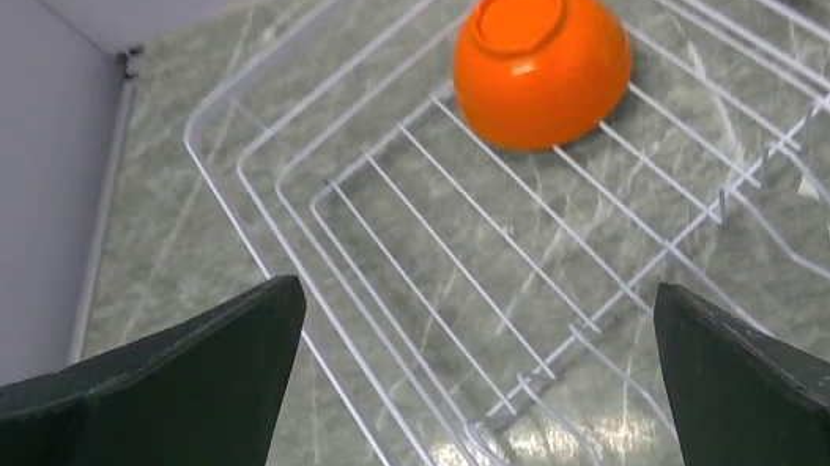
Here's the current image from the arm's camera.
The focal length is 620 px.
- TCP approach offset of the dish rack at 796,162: 17.3 centimeters
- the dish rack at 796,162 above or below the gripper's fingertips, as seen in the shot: above
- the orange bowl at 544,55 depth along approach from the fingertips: 20.9 centimeters
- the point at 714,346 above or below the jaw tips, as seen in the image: below
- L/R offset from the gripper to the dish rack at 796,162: right: 17.4 centimeters
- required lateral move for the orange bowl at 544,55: right
